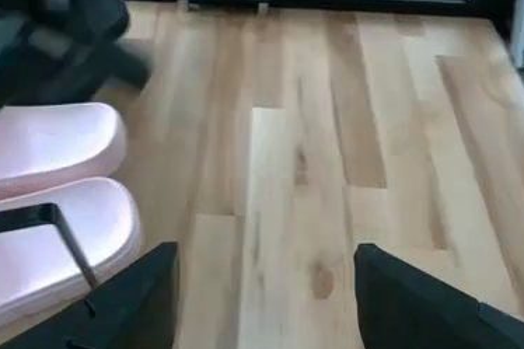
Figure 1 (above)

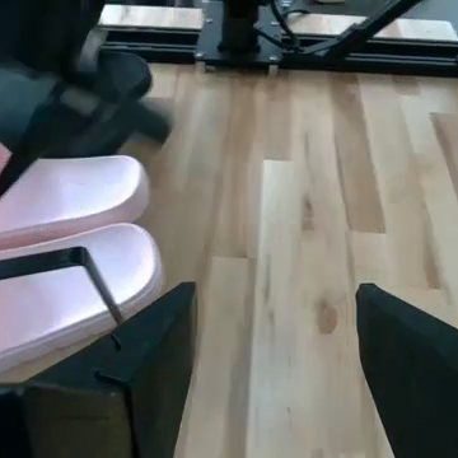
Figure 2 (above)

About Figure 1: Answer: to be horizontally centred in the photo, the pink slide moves right.
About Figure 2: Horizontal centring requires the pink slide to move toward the right.
